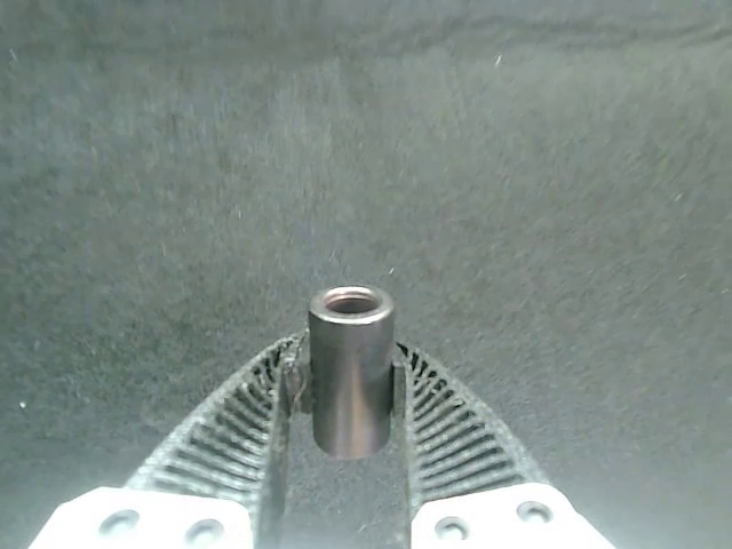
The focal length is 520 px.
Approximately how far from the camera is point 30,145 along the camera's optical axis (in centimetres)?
18.3

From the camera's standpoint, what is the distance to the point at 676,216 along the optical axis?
23.9 cm

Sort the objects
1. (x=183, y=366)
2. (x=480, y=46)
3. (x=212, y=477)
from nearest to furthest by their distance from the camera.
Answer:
(x=212, y=477) → (x=183, y=366) → (x=480, y=46)

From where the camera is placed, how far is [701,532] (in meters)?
0.201

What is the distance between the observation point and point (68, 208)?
7.08 inches

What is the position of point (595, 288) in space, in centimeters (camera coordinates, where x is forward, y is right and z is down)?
(21.9, 9.8, 1.0)

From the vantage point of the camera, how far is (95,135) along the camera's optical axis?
0.620 feet

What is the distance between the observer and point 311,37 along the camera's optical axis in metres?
0.221

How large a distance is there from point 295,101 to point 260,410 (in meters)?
0.145

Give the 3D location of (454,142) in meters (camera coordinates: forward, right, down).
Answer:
(0.223, 0.039, -0.053)

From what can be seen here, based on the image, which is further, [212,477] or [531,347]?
[531,347]

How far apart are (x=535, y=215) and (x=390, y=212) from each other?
2.54 inches

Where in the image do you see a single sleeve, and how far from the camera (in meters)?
(351, 399), 0.116 meters

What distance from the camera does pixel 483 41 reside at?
24.1 cm

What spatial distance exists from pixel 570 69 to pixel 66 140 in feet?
0.718

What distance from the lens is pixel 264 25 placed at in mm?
217

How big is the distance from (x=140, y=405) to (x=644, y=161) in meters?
0.236

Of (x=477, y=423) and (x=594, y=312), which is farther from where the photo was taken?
(x=594, y=312)
